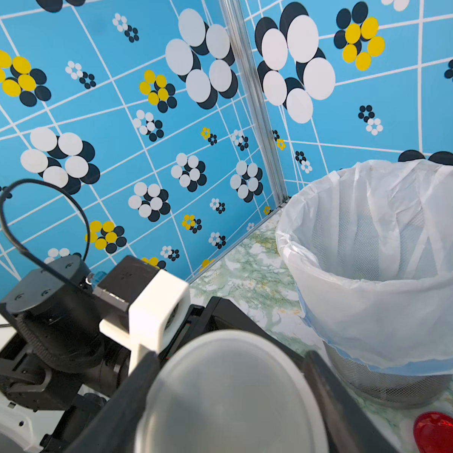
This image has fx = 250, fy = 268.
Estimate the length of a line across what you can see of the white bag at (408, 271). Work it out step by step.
Actual size ≈ 26.1 cm
Edge pixels: (375, 160), (435, 358)
Size in the image = √((435 − 375)² + (358 − 160)²) = 207 px
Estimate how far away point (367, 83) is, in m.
0.552
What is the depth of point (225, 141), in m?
0.793
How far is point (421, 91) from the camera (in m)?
0.489
